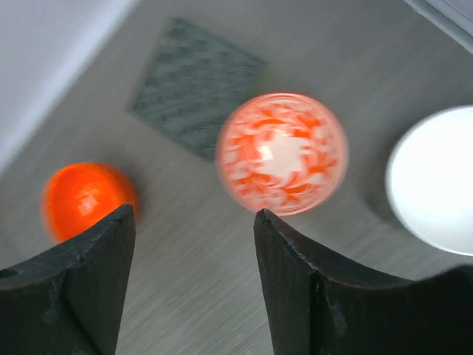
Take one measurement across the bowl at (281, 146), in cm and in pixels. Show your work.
Physical size ≈ 12.4 cm
Edges: (216, 154), (347, 154)
Apparent size = 347 − 216 = 131 px
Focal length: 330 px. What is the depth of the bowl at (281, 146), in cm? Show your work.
Depth = focal length × physical size ÷ apparent size = 330 × 12.4 ÷ 131 = 31.2 cm
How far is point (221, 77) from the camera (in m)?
0.379
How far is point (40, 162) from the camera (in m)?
0.508
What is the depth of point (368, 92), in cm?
34.2
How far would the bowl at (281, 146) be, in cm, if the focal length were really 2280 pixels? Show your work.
Depth = focal length × physical size ÷ apparent size = 2280 × 12.4 ÷ 131 = 215.8 cm
